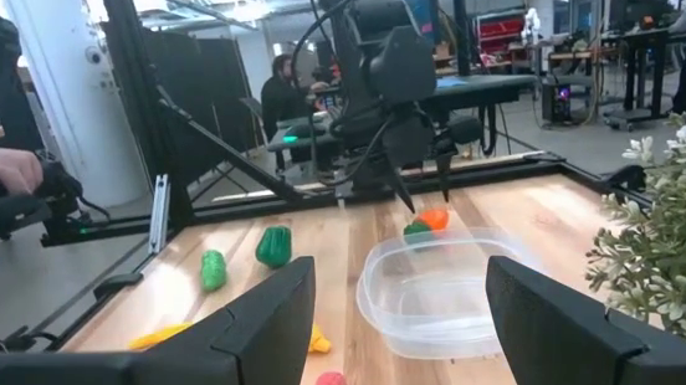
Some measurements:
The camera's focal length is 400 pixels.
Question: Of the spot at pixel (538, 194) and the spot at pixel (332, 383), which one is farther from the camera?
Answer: spot at pixel (538, 194)

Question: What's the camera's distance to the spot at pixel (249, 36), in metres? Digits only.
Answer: 4.401

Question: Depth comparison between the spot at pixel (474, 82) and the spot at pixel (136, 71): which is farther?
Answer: spot at pixel (474, 82)

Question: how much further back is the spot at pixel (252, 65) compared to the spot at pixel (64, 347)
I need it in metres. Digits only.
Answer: 4.027

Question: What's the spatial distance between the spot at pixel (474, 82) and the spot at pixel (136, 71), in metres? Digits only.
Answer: 0.899

